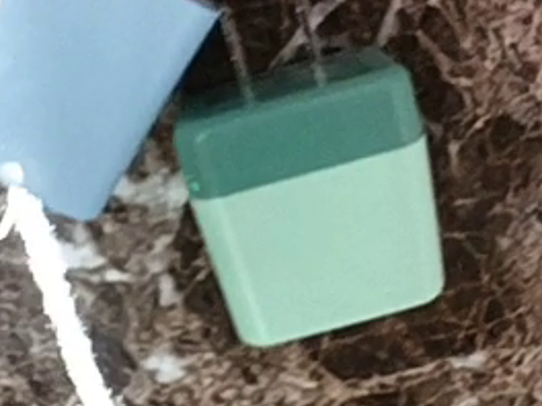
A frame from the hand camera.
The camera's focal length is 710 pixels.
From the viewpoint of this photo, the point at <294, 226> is 11.8 cm away.
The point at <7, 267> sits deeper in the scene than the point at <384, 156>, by 3.1 cm.
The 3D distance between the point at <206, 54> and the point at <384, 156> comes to 4.2 cm.
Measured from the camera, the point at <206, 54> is 13.3 cm away.
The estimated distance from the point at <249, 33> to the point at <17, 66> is 4.7 cm.
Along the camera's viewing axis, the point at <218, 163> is 11.3 cm out.
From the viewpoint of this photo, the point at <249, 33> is 13.2 cm away.
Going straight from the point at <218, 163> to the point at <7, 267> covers 6.2 cm.
